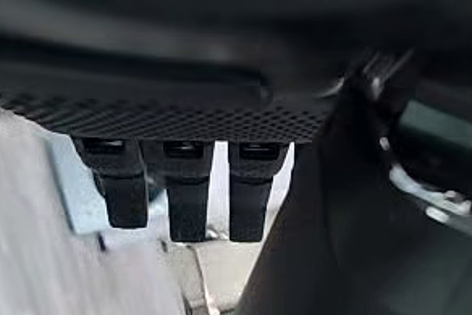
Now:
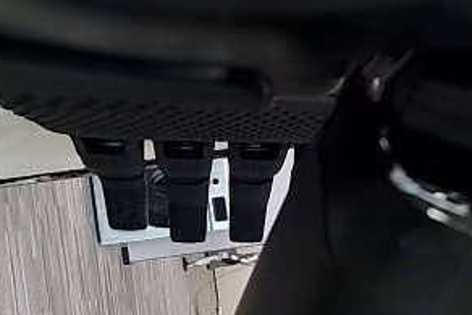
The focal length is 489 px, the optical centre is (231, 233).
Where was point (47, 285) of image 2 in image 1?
[25, 280]
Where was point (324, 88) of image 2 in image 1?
on the gripper
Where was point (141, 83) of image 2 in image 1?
on the gripper
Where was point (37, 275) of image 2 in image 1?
[13, 271]
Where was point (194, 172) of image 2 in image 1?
on the gripper
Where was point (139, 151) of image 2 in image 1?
on the gripper
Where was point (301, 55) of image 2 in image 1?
on the gripper
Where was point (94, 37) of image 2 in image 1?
on the gripper
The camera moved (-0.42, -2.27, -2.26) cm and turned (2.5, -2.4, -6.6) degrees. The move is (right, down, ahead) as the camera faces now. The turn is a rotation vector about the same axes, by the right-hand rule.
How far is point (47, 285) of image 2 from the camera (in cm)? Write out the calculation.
In image 1: (25, 280)
Lens distortion: small
Corrected for the turn = (25, 280) rotated by (-2.5, 2.4, 6.6) degrees = (43, 278)
Disparity in y = 278 - 285 = -7 px, too small to triangulate
Depth: about 140.2 cm
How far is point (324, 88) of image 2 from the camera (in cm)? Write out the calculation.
In image 1: it moves with the camera, so can't triangulate
Depth: about 6.3 cm
